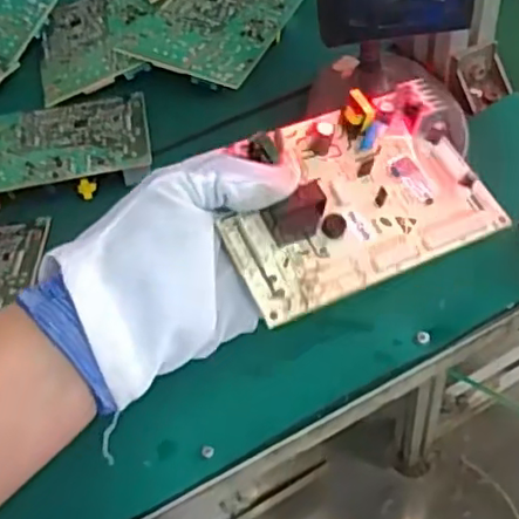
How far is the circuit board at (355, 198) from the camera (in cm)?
36.2
